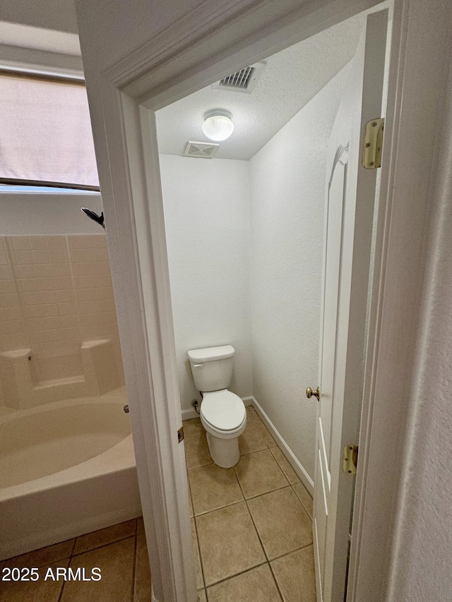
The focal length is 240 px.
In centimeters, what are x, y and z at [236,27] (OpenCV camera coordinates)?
(2, -48, 42)

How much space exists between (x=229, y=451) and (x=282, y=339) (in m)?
0.87

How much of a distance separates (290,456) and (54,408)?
182 centimetres

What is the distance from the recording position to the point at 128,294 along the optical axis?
0.72m

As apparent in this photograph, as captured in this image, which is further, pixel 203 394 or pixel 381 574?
pixel 203 394

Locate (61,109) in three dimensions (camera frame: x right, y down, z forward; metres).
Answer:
(-1.01, -1.17, 1.44)

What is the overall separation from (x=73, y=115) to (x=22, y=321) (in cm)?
145

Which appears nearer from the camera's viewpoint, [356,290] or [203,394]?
[356,290]

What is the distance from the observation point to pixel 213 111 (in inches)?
51.8

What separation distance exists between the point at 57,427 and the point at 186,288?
58.0 inches

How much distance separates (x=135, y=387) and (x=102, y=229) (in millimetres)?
1502

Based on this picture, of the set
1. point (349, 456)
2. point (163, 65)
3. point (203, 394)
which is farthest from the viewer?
point (203, 394)

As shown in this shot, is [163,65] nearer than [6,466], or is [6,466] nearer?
[163,65]

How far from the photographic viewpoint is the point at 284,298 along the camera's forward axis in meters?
1.66

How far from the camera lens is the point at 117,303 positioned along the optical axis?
76 centimetres

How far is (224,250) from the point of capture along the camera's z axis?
2.09 meters

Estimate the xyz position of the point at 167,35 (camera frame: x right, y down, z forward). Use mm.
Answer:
(-116, -527, 470)

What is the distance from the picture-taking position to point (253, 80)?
1.07 metres

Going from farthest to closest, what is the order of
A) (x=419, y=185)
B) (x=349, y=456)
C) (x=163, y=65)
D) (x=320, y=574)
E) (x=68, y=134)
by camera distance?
(x=68, y=134) > (x=320, y=574) > (x=349, y=456) > (x=163, y=65) > (x=419, y=185)

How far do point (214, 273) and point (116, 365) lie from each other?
1.14 m

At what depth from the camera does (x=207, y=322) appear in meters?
2.16

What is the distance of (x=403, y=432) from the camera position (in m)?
0.46

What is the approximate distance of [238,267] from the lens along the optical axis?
7.07 ft
